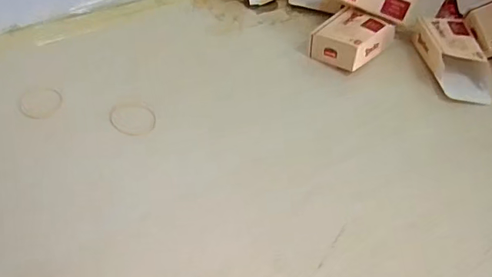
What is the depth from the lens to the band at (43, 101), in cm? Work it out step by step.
Edge pixels: (18, 103), (62, 103)
Real size across the view ≈ 4.9 cm
Apparent size = 62 − 18 = 44 px
Focal length ≈ 450 px
Distance = focal length × real size ÷ apparent size = 450 × 4.9 ÷ 44 = 50.1 cm
